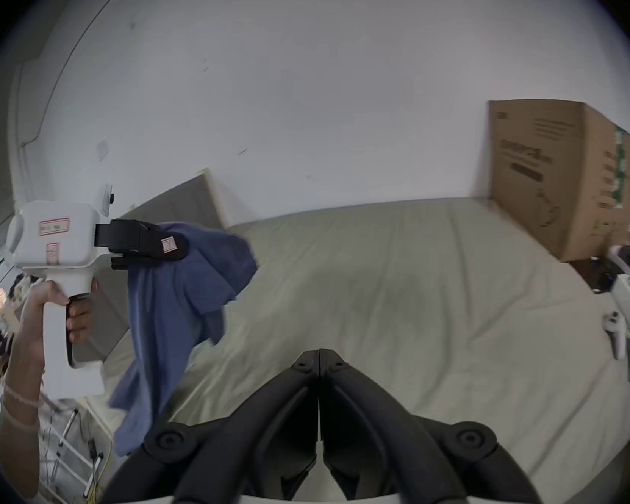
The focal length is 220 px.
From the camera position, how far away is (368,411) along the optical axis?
5.7 cm

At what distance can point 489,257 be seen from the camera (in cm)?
48.7

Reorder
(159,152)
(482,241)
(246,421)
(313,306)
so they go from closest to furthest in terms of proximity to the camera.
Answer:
(246,421) < (313,306) < (482,241) < (159,152)

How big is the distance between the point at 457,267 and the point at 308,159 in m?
0.810

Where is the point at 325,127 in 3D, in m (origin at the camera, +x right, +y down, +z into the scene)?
(0.048, -0.579, 0.895)

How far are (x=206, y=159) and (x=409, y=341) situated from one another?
1289 millimetres

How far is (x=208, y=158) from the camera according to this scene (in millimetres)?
1070

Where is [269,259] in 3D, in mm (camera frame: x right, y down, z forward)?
(-162, 27, 755)

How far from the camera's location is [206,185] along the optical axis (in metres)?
1.096

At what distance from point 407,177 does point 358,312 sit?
2.518 ft

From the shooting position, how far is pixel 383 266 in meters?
0.574

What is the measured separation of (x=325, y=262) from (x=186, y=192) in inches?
31.95

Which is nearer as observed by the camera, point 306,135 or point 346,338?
point 346,338

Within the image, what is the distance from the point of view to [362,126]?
0.859m

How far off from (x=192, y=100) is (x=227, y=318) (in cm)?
119.0

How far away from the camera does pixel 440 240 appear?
0.619 meters

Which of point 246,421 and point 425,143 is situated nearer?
point 246,421

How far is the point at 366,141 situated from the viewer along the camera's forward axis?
2.926 feet

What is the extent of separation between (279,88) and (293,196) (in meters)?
0.560

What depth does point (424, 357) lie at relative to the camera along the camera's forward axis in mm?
320

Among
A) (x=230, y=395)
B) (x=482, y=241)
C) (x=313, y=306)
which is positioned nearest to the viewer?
(x=230, y=395)

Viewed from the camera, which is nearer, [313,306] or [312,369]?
[312,369]

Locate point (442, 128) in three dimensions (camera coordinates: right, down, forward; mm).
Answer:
(576, -574, 772)
